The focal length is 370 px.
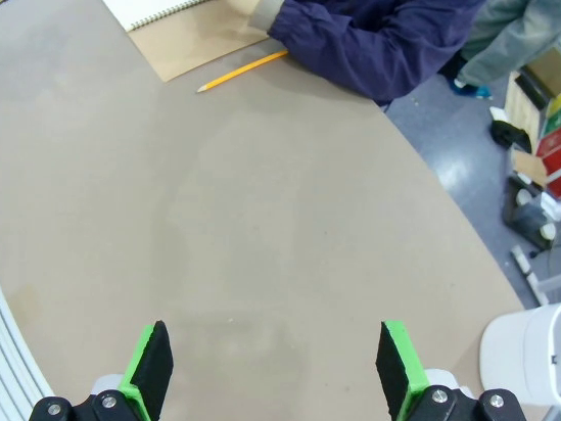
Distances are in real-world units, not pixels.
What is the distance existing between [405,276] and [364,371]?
0.136 metres

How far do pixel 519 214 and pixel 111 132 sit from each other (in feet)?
5.958

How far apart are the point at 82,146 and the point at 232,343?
32.1cm

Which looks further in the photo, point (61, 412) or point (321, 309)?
point (321, 309)

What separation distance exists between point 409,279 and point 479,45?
178.9 cm

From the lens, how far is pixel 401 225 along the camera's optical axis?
1.608ft

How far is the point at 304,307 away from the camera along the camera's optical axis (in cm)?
42.7

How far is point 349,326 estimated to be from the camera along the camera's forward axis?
0.429 m

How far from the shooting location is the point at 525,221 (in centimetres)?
158.5

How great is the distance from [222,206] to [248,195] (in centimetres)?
3.7

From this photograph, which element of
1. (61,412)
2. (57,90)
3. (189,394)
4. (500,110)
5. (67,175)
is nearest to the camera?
(61,412)

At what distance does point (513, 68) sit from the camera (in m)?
1.566

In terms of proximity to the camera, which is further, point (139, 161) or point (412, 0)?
point (412, 0)

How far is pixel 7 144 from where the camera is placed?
1.390ft

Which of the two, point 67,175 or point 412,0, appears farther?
point 412,0

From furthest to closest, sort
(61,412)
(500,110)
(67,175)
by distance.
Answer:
(500,110) > (67,175) > (61,412)

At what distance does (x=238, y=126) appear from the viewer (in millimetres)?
495

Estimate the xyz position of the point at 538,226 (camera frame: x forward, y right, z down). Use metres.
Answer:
(1.579, 1.316, 0.066)

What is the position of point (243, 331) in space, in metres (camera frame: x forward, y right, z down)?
(0.405, -0.042, 0.137)

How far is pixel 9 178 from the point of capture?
40.9cm

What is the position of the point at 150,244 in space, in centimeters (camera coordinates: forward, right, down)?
(41.9, -15.3, 3.9)

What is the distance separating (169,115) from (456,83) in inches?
74.31

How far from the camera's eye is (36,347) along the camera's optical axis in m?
0.348
